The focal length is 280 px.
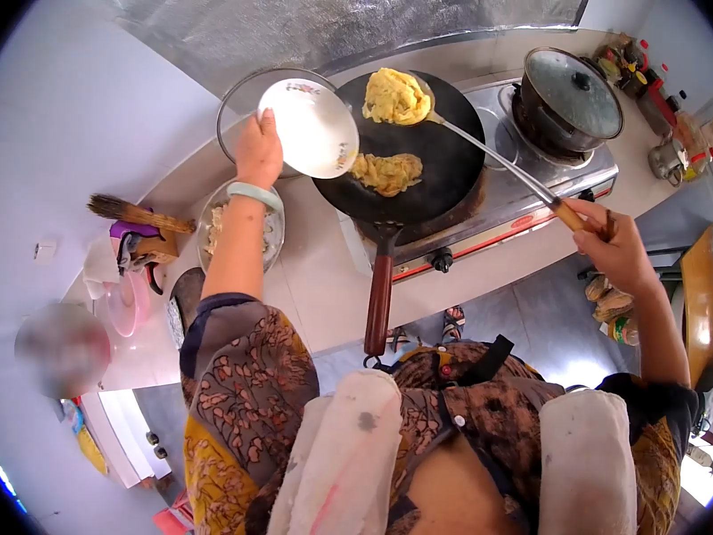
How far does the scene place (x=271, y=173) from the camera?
1.013 feet

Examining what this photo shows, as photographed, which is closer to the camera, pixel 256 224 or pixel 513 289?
pixel 256 224

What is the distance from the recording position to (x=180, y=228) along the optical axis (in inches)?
30.26

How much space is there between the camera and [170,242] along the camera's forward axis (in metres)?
0.86

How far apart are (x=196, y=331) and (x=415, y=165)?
18.04 inches

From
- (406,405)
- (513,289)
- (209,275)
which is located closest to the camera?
(406,405)

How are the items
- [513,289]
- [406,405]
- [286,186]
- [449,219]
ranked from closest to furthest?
[406,405]
[449,219]
[286,186]
[513,289]

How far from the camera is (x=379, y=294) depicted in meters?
0.41

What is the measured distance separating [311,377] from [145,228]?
735mm

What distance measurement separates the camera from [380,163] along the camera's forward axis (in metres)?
0.51

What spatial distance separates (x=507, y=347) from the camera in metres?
0.35

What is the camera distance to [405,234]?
51.3 cm

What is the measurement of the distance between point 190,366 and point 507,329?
49.05 inches

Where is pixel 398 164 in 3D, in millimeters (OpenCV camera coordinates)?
(79, -193, 486)

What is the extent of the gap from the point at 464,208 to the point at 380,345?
0.32 metres

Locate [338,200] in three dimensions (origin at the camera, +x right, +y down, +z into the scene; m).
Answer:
(-0.031, -0.112, 0.454)

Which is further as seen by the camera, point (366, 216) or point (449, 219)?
point (449, 219)

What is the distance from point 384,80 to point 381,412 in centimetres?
41.6

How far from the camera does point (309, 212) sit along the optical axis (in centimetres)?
74.4

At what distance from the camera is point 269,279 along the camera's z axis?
2.294ft

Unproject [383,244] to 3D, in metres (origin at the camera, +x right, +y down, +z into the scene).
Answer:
(0.042, -0.036, 0.435)

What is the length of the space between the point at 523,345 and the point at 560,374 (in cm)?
36.4

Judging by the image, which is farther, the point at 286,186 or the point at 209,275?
the point at 286,186
